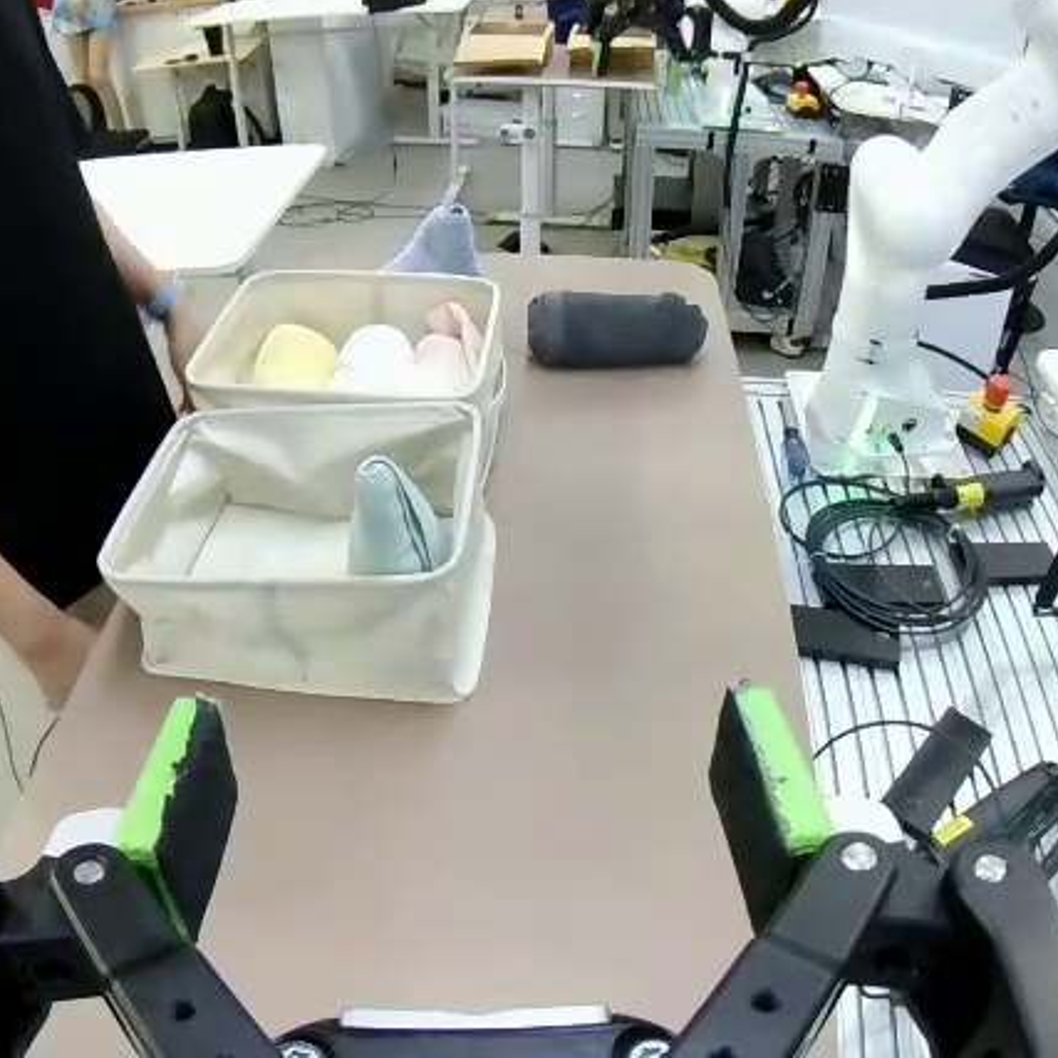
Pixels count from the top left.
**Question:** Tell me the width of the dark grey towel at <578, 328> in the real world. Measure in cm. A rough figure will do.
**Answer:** 8cm

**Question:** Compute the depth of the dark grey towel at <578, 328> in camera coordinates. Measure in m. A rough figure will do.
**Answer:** 1.00m

